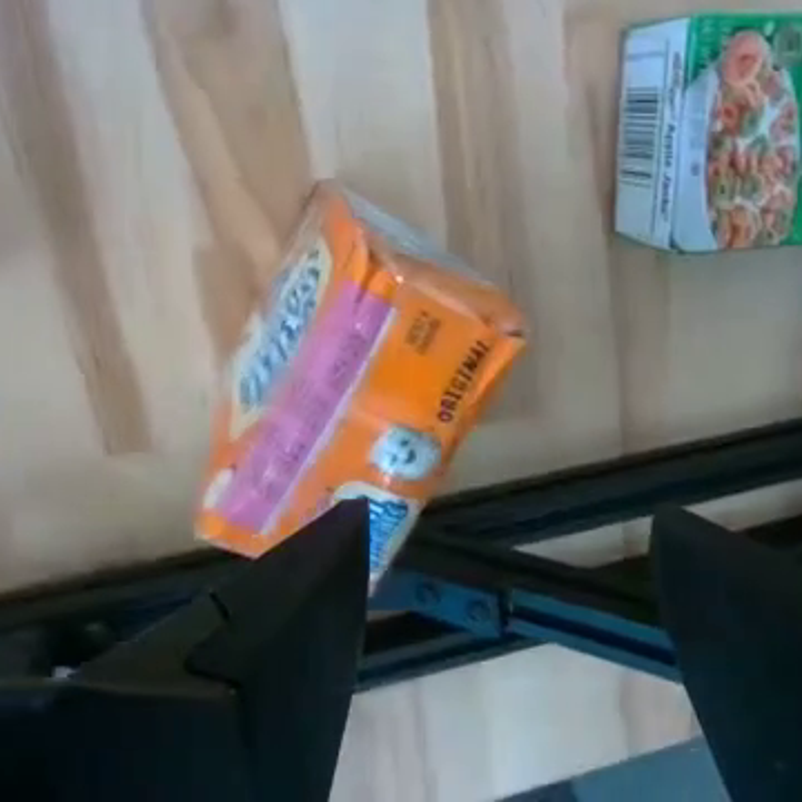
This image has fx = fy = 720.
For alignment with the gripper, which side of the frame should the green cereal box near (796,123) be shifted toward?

left

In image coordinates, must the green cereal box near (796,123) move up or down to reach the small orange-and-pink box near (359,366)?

down

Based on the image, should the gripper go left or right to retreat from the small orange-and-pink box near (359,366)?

right

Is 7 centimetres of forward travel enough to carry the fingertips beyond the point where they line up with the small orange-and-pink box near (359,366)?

yes

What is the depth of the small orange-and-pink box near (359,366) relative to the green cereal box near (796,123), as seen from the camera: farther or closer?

closer

